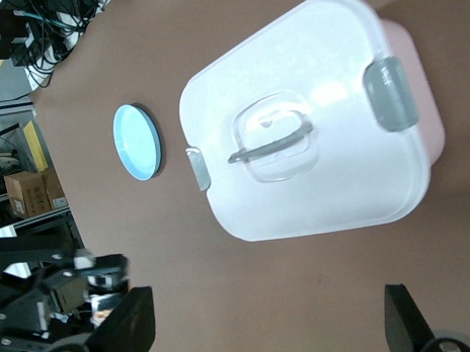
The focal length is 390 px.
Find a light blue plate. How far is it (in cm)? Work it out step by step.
Pixel: (136, 138)
Opposite edges: (126, 105), (148, 178)
Size in the image = sqrt((148 - 126)^2 + (178 - 105)^2) = 76 px
Physical size: about 18.0 cm
Depth = focal length * physical size / size in the image = 390 * 18.0 / 76 = 92.4 cm
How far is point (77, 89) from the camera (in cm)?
111.0
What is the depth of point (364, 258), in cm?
61.2
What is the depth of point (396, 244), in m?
0.57
